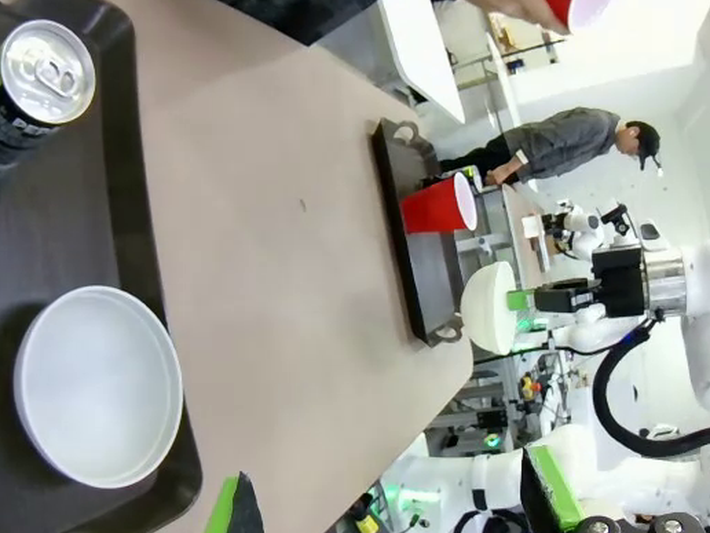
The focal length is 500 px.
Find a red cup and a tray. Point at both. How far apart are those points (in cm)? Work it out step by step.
Red cup: at (443, 207), depth: about 80.3 cm
Tray: at (65, 225), depth: about 30.0 cm
Gap in the image plane: about 35.3 cm
Depth gap = 80.3 - 30.0 = 50.3 cm
Total distance = sqrt(gap in the image plane^2 + depth gap^2) = sqrt(35.3^2 + 50.3^2) = 61.5 cm
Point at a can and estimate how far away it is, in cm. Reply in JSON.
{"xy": [33, 86], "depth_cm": 18.5}
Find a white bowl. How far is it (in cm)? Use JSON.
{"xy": [98, 379], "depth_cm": 29.6}
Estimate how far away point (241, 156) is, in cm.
50.6
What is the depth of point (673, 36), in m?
3.106
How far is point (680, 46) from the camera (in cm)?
314.1
